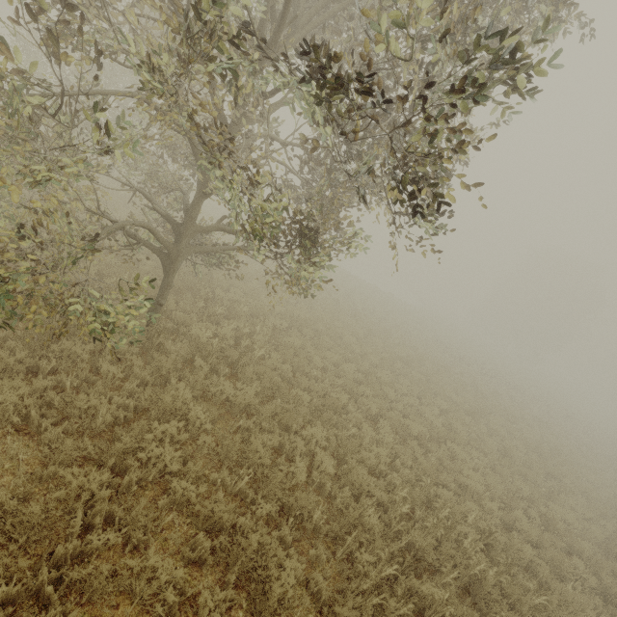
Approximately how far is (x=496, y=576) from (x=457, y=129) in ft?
25.7

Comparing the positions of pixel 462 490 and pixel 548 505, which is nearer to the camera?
pixel 462 490

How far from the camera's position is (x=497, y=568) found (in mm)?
6516

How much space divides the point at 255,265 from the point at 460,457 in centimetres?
1234

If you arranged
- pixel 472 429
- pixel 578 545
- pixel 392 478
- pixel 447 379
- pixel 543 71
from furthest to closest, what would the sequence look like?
pixel 447 379
pixel 472 429
pixel 578 545
pixel 392 478
pixel 543 71

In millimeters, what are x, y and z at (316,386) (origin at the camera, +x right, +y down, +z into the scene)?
(249, 2360, 9383)

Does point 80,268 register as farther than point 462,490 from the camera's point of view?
No

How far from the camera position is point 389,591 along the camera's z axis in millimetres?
4859

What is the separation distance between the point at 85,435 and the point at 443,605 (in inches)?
241

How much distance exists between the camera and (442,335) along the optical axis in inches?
1243

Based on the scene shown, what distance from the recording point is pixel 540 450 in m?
15.6

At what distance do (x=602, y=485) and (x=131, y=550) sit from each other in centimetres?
2136

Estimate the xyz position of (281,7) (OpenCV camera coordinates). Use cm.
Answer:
(-58, -633, 648)

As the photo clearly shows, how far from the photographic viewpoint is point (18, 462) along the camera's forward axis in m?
4.05

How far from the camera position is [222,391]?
7.15 meters

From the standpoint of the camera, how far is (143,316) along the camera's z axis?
24.2 ft

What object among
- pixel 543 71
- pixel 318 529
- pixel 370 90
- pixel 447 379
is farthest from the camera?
pixel 447 379

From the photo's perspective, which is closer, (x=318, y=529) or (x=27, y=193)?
(x=318, y=529)

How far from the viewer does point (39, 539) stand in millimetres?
3430

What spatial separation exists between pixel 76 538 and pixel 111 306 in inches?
115

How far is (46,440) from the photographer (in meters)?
4.22
